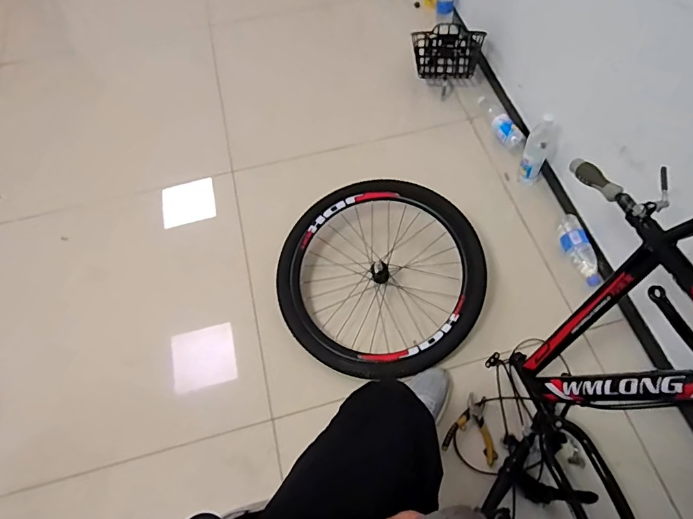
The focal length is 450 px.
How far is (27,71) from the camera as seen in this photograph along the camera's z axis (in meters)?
1.750

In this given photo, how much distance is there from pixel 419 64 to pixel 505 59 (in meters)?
0.280

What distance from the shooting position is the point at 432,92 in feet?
5.186

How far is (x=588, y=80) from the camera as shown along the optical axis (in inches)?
42.22

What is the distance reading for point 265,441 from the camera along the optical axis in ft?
3.393

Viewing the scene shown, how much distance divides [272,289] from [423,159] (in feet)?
2.187

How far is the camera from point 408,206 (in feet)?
3.973

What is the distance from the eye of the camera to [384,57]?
6.044 ft

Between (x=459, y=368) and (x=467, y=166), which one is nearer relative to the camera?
(x=459, y=368)

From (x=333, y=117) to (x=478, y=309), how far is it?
118.4cm

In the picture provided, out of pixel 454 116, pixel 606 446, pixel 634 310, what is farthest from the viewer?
pixel 454 116

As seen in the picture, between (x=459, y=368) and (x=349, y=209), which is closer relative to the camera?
(x=459, y=368)

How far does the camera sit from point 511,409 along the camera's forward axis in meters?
0.979

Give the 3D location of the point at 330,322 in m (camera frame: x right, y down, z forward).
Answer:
(-0.038, 0.162, 1.145)

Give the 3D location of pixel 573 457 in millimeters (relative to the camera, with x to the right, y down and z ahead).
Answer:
(503, 439, 942)

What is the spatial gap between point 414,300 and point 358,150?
0.613m

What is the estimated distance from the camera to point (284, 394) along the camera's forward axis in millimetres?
1084

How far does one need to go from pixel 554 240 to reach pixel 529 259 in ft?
0.283

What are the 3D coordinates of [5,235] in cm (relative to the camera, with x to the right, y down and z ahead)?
(-100.6, -6.9, 143.8)

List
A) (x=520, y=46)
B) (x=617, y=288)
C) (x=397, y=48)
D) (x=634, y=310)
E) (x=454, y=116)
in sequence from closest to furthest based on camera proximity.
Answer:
(x=617, y=288) → (x=634, y=310) → (x=520, y=46) → (x=454, y=116) → (x=397, y=48)

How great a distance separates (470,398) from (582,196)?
630 mm

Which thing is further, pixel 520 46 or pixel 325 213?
pixel 520 46

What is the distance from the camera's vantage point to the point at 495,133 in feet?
4.619
